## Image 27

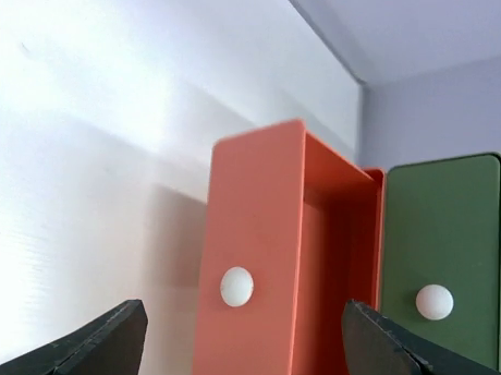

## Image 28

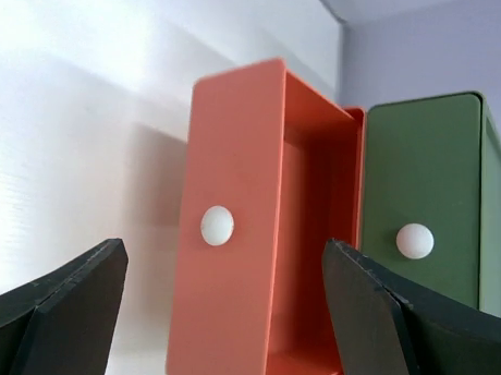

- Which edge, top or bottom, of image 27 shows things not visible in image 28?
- Top
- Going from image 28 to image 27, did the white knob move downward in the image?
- Yes
